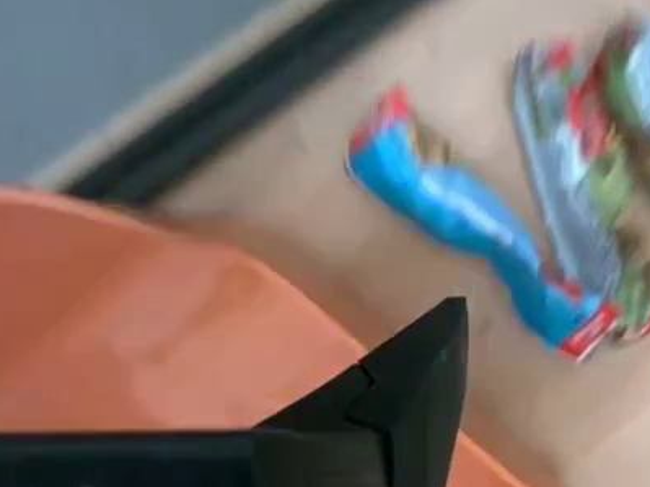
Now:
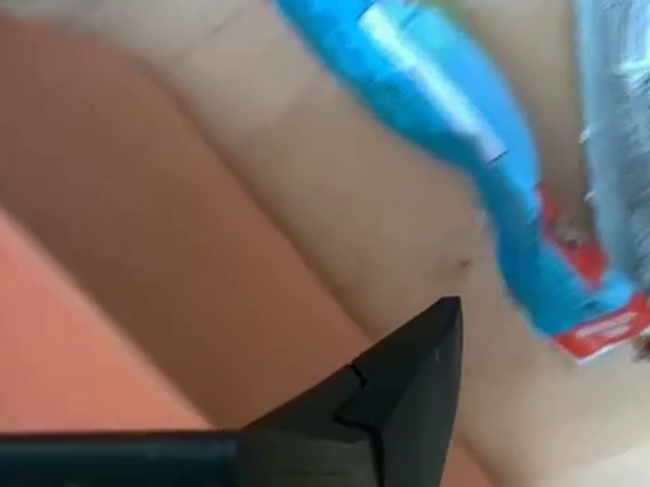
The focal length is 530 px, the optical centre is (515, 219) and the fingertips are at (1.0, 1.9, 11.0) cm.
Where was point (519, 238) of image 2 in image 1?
[530, 287]
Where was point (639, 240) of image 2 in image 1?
[593, 275]
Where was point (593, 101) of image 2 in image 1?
[550, 203]
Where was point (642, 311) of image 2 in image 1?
[608, 311]
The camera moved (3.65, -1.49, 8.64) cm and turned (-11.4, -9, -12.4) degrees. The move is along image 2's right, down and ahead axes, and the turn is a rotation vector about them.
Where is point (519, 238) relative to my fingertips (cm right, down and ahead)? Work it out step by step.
Match in image 1: (530, 287)
Lens distortion: small
Without the rotation = (530, 287) rotated by (11.4, 9, 12.4) degrees = (610, 193)
Disparity in x = 610 − 519 = 91 px
Pixels from centre = 610 − 515 = 95 px
Depth = (focal length × move right − pixels from centre × move ahead) ÷ disparity = (530 × 3.65 − 95 × 8.64) ÷ 91 = (1934.5 − 820.8) ÷ 91 = 1113.7 ÷ 91 = 12.2 cm
Right of the camera = (x − centre x) × depth ÷ focal length = (519 − 515) × 12.2 ÷ 530 = 0.1 cm
Down from the camera = (y − centre y) × depth ÷ focal length = (238 − 219) × 12.2 ÷ 530 = 0.4 cm
From the fingertips = (right, down, depth) − fingertips = (0.1, 0.4, 12.2) − (1.0, 1.9, 11.0) = (-0.9, -1.5, 1.2) cm
Is that point where the fingertips would close? no
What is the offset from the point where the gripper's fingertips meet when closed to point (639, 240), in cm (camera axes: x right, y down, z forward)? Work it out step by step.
Match in image 1: (593, 275)
Lens distortion: small
Without the rotation = (593, 275) rotated by (11.4, 9, 12.4) degrees = (677, 195)
Disparity in y = 195 − 240 = -45 px
Pixels from centre = 195 − 219 = -24 px
Depth = (focal length × move down − pixels from centre × move ahead) ÷ disparity = (530 × (-1.49) − (-24) × 8.64) ÷ (-45) = (-789.7 − (-207.36)) ÷ (-45) = -582.34 ÷ (-45) = 12.9 cm
Right of the camera = (x − centre x) × depth ÷ focal length = (639 − 515) × 12.9 ÷ 530 = 3.0 cm
Down from the camera = (y − centre y) × depth ÷ focal length = (240 − 219) × 12.9 ÷ 530 = 0.5 cm
From the fingertips = (right, down, depth) − fingertips = (3.0, 0.5, 12.9) − (1.0, 1.9, 11.0) = (2.0, -1.4, 1.9) cm
Is that point where the fingertips would close? no
